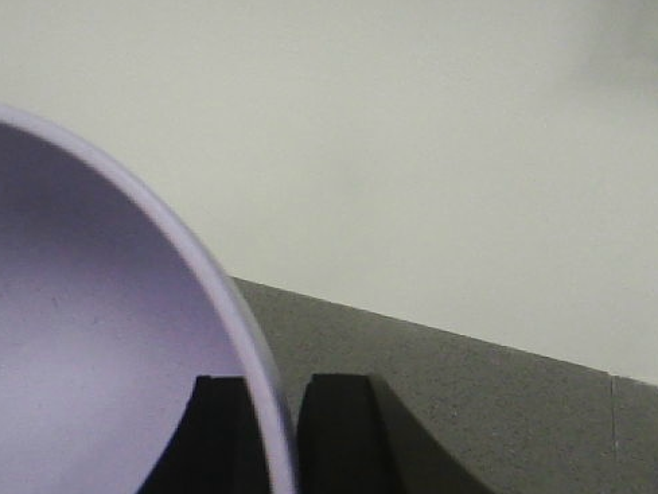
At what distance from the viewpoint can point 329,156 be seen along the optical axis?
2.208ft

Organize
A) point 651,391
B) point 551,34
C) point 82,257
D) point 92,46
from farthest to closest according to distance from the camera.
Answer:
point 92,46, point 651,391, point 551,34, point 82,257

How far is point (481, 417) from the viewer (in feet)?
1.885

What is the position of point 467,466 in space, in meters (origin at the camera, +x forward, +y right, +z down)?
(0.520, 0.106, 0.169)

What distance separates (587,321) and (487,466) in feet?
0.665

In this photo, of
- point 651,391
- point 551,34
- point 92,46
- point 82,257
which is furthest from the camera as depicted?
point 92,46

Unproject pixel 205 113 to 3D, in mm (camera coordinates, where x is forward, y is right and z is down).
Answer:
(700, -131, -142)

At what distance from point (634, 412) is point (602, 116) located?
0.853ft

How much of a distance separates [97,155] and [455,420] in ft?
1.681

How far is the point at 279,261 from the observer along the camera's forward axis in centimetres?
73.7

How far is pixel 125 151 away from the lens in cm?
75.1

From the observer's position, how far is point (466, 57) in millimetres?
600

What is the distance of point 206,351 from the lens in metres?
0.136

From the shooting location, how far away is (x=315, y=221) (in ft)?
2.310

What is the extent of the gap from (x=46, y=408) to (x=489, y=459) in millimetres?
440

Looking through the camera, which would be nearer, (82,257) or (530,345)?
(82,257)

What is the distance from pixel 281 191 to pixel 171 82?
0.543ft

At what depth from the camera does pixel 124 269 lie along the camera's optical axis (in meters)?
0.137

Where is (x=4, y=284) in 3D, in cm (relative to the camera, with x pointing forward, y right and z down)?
(14.7, -7.3, 0.9)

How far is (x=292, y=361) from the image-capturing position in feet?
2.044

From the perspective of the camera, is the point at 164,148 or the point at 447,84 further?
the point at 164,148

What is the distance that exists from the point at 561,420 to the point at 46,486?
20.26 inches
